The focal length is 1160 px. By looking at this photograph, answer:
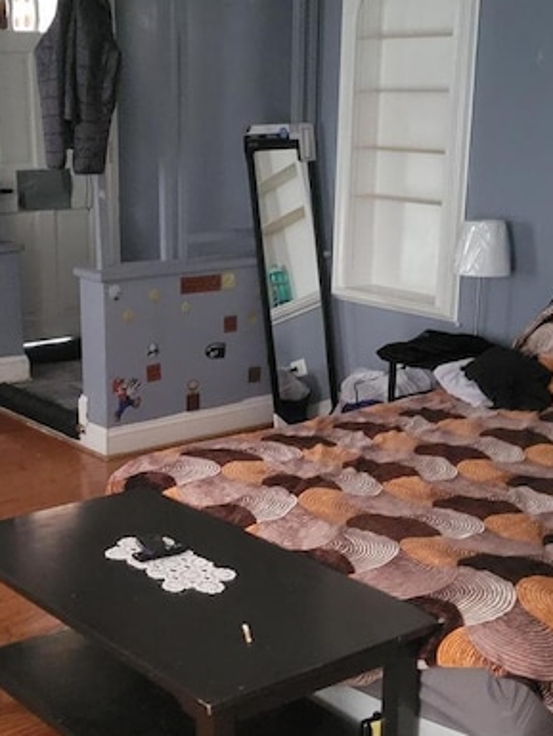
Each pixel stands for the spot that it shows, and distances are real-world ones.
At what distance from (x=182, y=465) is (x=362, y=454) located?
21.4 inches

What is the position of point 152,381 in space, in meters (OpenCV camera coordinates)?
(-0.54, 0.06, 5.03)

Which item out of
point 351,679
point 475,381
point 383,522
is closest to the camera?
point 351,679

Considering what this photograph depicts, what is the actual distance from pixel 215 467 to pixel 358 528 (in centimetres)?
59

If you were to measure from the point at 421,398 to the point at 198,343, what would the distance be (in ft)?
4.46

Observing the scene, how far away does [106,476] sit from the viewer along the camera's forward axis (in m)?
4.67

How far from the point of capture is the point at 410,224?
5110 mm

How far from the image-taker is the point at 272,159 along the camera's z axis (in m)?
5.24

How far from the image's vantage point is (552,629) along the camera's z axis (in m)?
2.36

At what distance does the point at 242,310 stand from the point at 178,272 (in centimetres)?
41

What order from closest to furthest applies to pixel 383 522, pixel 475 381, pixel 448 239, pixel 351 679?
pixel 351 679 → pixel 383 522 → pixel 475 381 → pixel 448 239

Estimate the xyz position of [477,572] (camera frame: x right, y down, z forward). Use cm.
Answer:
(45, 46, 257)

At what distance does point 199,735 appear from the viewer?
82.0 inches

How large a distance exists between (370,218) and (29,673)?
3.04 metres

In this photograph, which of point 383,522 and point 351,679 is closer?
point 351,679

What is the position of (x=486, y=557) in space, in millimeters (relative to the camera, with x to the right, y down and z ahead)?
(481, 436, 2656)

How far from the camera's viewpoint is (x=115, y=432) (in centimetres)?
492

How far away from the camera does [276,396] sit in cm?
520

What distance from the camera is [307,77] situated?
17.1 ft

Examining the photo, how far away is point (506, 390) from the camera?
393 cm

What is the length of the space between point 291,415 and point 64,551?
8.59ft

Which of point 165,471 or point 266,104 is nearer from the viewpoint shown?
point 165,471

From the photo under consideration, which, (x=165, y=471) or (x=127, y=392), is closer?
(x=165, y=471)
